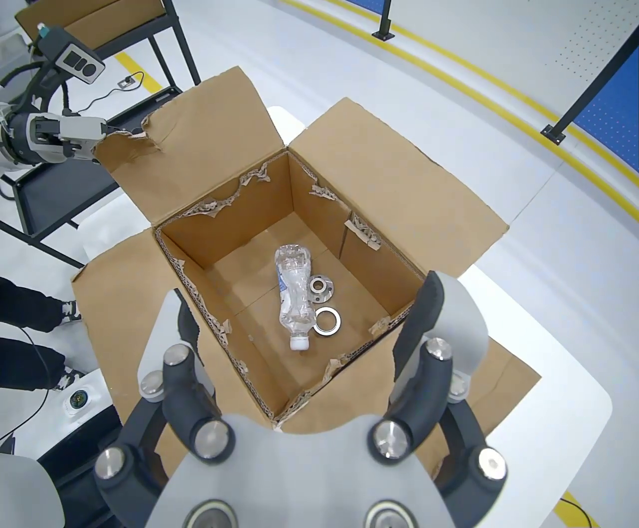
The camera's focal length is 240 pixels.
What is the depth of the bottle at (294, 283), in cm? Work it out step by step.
True size ≈ 17.1 cm
Opposite edges: (291, 244), (299, 350)
Size in the image = √((299 - 291)² + (350 - 244)²) = 106 px
Distance = focal length · true size / size in the image = 240 · 17.1 / 106 = 38.7 cm
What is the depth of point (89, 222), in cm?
52.5
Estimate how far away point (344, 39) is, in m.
1.92
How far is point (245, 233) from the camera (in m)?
0.46
